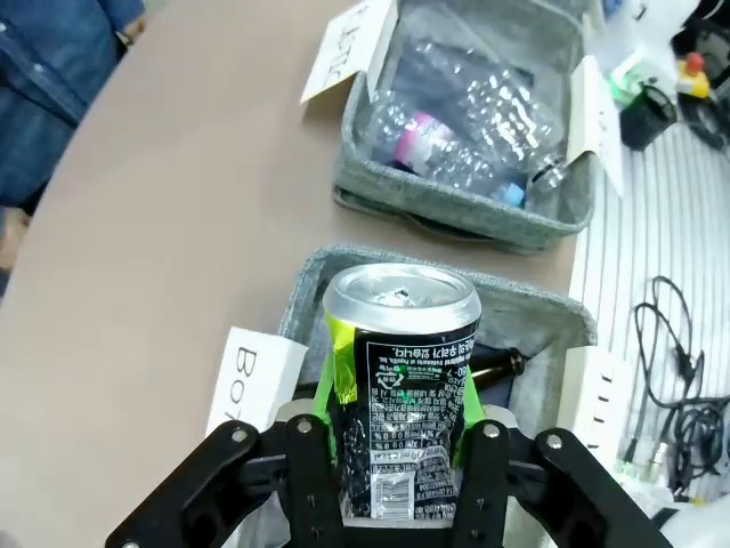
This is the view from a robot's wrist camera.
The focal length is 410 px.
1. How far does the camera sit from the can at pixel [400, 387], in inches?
4.5 inches
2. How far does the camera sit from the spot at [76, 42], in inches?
15.2 inches
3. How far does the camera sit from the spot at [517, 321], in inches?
12.9 inches
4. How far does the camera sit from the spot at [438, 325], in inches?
4.3 inches
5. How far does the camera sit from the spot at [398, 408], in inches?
4.5 inches
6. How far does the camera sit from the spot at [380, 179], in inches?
12.3 inches
